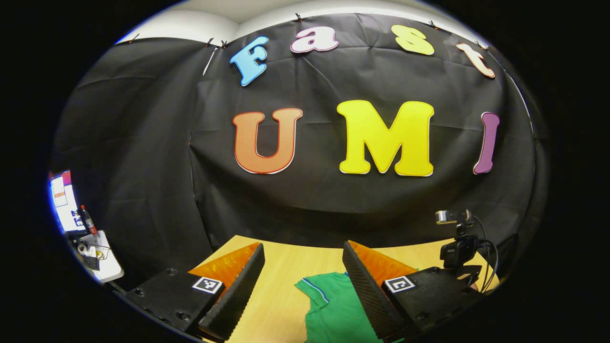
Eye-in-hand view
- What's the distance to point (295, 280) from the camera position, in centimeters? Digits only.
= 34.3
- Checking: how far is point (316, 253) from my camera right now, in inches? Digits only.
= 18.7
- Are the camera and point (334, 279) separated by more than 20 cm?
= yep
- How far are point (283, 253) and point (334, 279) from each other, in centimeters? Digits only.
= 21.5
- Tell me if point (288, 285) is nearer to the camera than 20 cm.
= nope
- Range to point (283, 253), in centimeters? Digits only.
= 47.6
